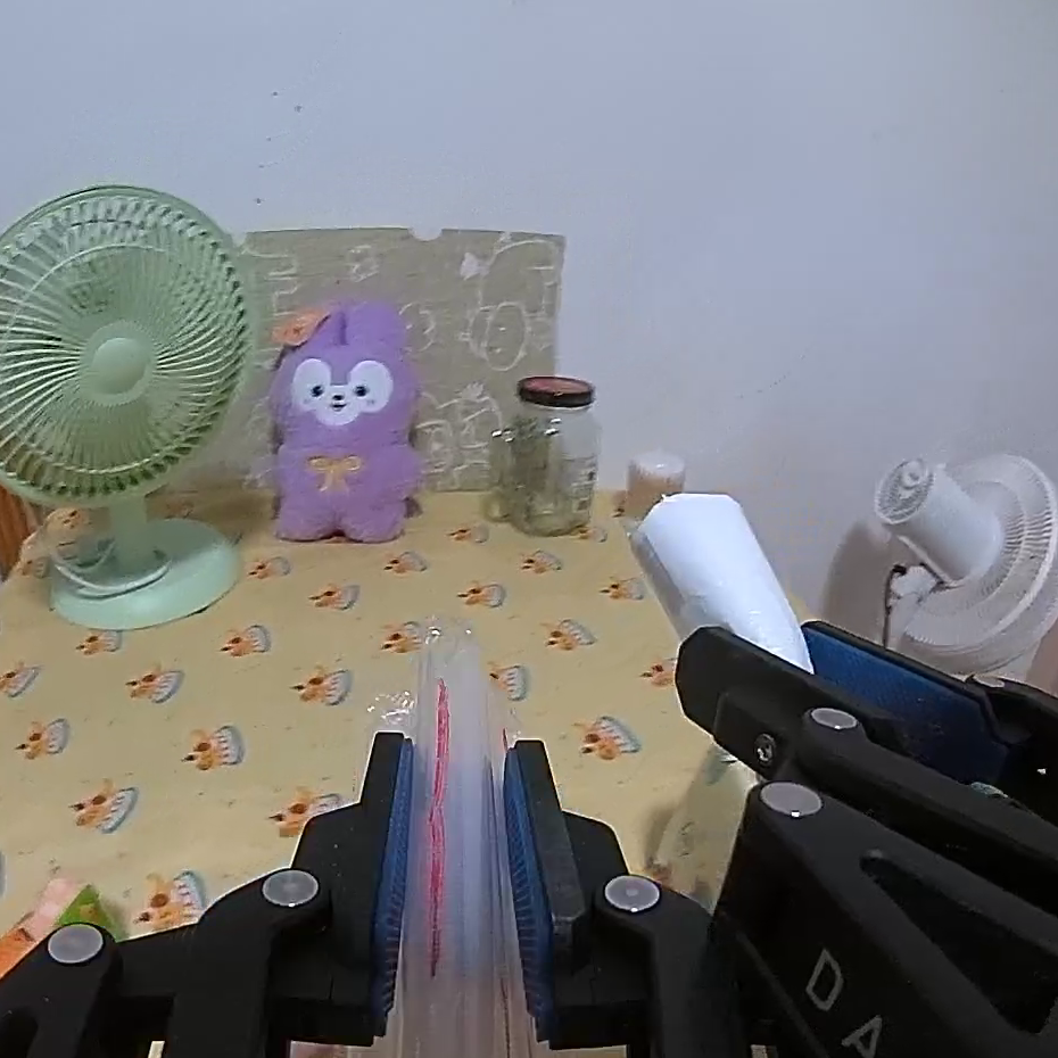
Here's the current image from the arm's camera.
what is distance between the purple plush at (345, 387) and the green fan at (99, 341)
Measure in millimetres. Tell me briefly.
Close to 268 mm.
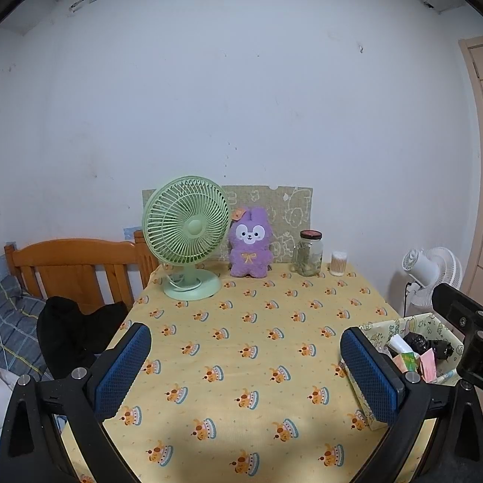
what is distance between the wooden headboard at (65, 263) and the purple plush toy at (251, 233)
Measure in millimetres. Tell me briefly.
Close to 803 mm.
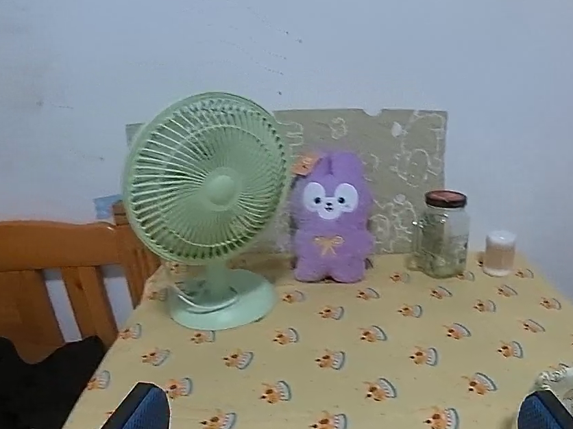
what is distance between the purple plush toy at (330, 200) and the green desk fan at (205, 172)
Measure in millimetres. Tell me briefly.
Close to 269 mm.
